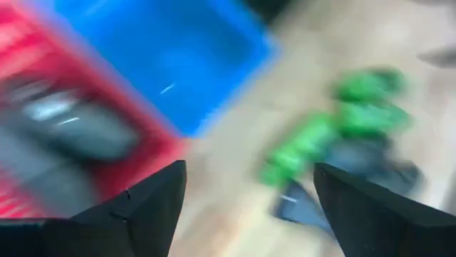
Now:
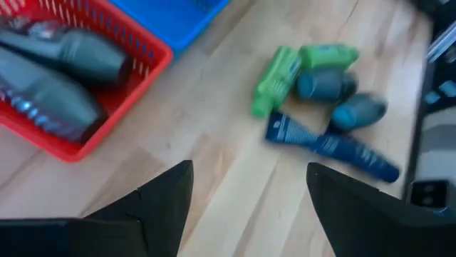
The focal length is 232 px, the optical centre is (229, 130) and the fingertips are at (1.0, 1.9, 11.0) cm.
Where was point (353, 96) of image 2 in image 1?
[386, 168]
